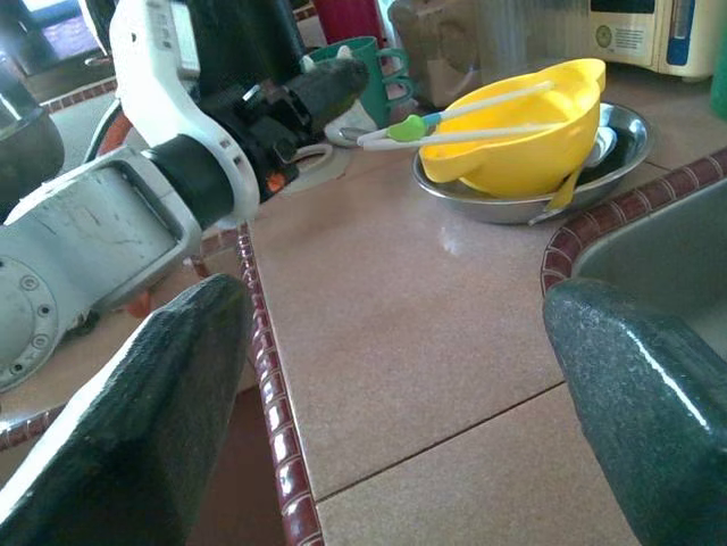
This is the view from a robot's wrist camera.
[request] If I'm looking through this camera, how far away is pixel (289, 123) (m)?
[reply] 0.250
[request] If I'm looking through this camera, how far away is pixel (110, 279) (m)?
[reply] 0.185
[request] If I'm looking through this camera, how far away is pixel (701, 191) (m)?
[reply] 0.301
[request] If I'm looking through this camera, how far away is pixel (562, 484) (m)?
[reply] 0.170
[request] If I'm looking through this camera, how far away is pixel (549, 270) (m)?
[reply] 0.264
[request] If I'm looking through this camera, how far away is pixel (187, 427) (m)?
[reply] 0.066
